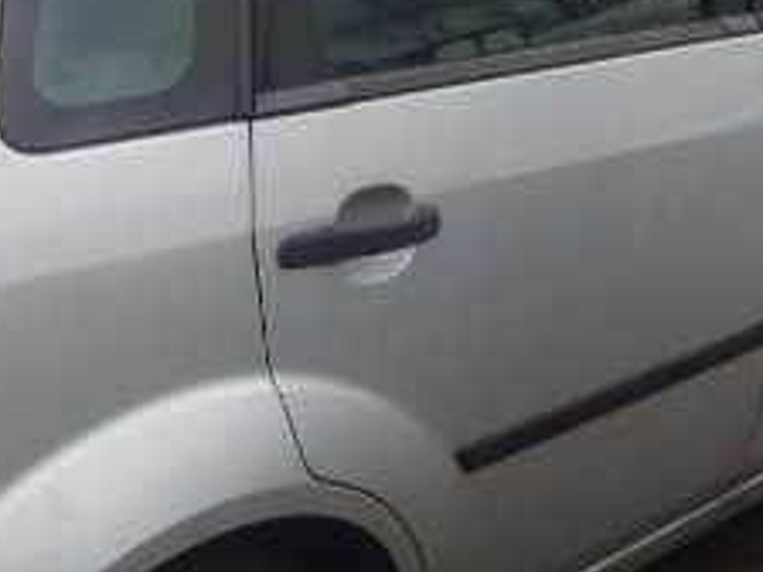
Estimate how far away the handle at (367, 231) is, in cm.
173.0
